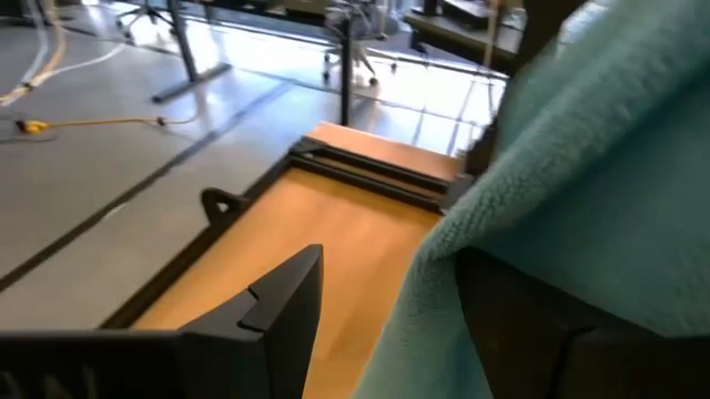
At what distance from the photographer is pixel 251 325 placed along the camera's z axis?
6.1cm

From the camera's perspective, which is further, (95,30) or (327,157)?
(95,30)

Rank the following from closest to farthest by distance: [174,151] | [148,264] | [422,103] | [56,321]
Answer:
[56,321] < [148,264] < [174,151] < [422,103]

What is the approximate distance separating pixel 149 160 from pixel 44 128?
848mm

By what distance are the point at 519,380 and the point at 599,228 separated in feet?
0.133

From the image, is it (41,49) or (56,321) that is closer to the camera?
(56,321)

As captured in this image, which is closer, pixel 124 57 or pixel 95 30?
pixel 124 57

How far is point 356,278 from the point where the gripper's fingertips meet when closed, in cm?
41.8

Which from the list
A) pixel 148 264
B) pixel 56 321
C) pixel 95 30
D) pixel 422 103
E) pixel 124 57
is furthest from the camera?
pixel 95 30

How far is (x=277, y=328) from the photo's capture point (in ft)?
0.216

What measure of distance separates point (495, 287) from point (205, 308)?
0.475 m

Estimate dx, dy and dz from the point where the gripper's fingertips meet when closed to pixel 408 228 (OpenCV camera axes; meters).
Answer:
(0.073, 0.024, 0.484)

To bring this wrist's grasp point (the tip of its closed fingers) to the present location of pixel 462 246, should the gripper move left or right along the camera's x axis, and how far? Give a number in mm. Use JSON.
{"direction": "right", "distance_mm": 18}

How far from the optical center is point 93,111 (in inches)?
96.79

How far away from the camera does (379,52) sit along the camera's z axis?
9.820ft

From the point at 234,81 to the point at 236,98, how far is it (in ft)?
0.935

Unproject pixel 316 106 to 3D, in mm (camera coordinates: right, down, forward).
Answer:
(-304, -701, 2632)

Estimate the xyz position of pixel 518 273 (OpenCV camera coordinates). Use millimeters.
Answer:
(38, 17, 84)

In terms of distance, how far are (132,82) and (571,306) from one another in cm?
341.1

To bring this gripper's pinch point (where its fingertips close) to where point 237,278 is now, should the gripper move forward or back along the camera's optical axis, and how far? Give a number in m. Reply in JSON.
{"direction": "forward", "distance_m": 0.401}

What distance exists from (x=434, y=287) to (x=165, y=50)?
3.904 metres

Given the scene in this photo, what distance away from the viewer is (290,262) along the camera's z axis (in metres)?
0.091

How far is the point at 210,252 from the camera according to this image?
1.784ft

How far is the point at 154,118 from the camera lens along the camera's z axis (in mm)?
2431

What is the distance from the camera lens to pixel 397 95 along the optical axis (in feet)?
9.064

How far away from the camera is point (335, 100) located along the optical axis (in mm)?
2710

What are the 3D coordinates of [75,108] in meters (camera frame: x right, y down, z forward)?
(-1.975, -0.662, 2.485)
